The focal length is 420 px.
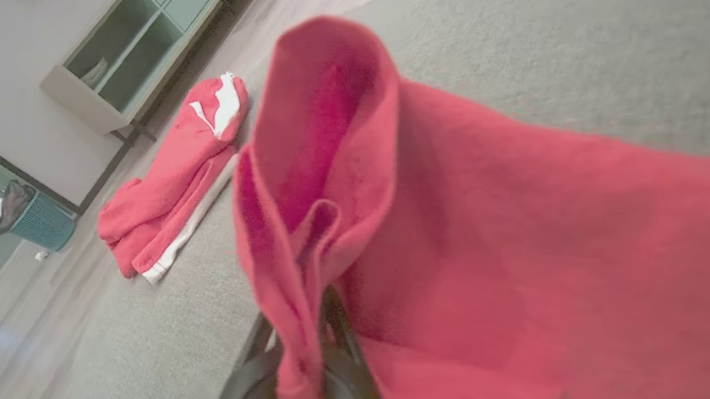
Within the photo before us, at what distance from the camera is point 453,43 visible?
27.0 cm

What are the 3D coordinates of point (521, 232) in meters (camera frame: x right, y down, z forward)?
(0.047, 0.010, 0.127)

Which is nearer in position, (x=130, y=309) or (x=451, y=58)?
(x=451, y=58)

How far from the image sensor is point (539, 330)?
0.123 meters

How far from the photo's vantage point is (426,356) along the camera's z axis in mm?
118

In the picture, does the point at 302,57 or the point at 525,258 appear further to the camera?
the point at 525,258

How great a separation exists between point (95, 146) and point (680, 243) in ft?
8.041

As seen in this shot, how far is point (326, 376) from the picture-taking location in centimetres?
7.4

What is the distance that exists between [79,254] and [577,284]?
2.019 meters

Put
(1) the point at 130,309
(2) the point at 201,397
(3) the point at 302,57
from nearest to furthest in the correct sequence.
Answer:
(3) the point at 302,57
(2) the point at 201,397
(1) the point at 130,309

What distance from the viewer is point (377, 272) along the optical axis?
12.5 cm

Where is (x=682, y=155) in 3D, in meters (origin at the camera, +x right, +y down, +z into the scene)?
(0.101, -0.013, 0.144)

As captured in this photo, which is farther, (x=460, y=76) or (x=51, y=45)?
(x=51, y=45)

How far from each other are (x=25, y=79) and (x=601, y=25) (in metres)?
2.377

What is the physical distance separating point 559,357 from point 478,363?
0.022 metres

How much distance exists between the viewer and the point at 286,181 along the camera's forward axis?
0.102m

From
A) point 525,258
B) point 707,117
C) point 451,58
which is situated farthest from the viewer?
point 451,58

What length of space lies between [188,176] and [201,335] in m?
0.149

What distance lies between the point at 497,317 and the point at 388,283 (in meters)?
0.033

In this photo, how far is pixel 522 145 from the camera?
0.127 metres

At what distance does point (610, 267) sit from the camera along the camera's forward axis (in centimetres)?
12.1

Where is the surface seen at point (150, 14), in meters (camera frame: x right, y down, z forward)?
(-1.005, -0.906, 2.059)

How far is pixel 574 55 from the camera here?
20.4cm
